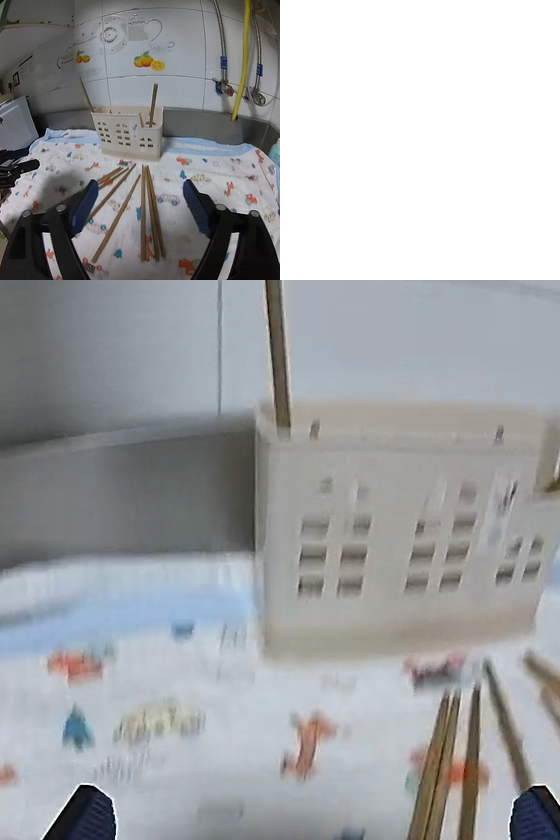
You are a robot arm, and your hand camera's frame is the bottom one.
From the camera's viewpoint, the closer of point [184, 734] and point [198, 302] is point [184, 734].
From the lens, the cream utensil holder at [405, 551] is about 12.5 inches away.
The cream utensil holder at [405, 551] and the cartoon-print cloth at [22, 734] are 9.2 inches apart.
